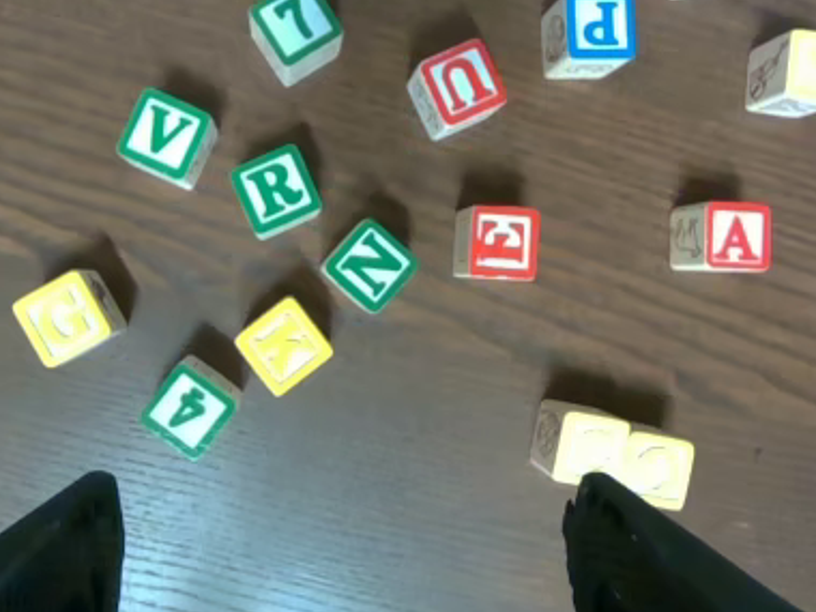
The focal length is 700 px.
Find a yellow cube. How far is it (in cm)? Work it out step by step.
Location: (658, 471)
Edge pixels: (626, 461), (688, 478)
Span in the image = √((688 - 626)² + (478 - 461)²) = 64 px
True span ≈ 2.8 cm
Distance = focal length · true span / span in the image = 700 · 2.8 / 64 = 30.6 cm
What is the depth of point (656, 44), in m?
0.33
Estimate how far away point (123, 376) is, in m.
0.31
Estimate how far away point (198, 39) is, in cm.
31.6
